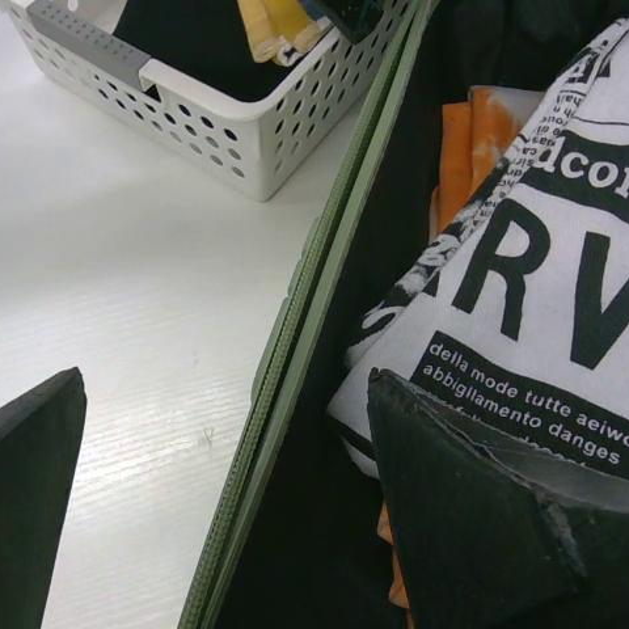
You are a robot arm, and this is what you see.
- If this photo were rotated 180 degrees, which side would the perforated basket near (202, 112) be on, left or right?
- right
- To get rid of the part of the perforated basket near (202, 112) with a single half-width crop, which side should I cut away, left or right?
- left
